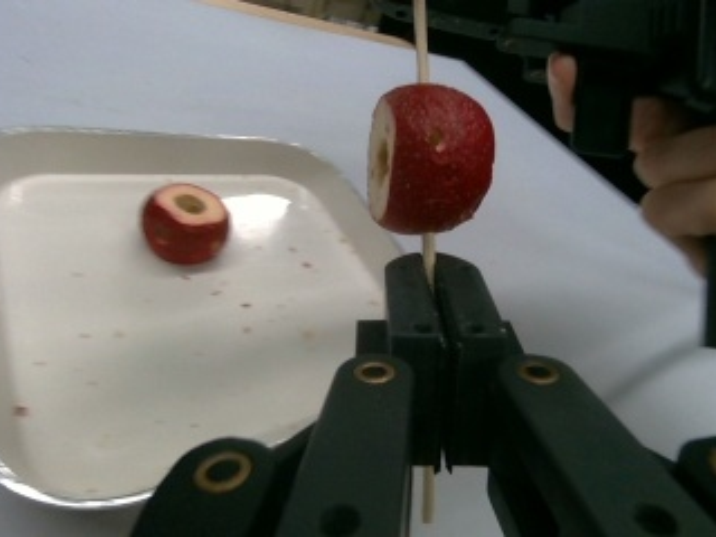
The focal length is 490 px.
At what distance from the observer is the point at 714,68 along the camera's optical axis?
0.360ft

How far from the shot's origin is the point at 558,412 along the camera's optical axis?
60 millimetres

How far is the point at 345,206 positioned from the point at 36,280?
0.13 m

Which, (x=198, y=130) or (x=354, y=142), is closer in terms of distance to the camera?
(x=198, y=130)

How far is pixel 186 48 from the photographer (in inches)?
12.97

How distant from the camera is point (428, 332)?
0.08 m

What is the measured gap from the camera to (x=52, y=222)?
0.18 meters

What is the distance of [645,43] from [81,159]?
0.676 ft

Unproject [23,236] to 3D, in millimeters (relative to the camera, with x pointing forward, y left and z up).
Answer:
(171, 115, 11)

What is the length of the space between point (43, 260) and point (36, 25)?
0.628ft

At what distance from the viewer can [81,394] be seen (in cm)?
13.8

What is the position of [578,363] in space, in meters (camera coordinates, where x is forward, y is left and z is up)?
(0.235, -0.109, -0.047)

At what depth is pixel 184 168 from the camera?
22.4 cm

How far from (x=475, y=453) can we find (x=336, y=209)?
178mm

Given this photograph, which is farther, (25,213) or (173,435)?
(25,213)

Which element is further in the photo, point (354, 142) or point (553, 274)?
point (354, 142)

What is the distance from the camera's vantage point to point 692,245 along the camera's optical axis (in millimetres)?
135

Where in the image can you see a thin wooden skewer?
[419,34]
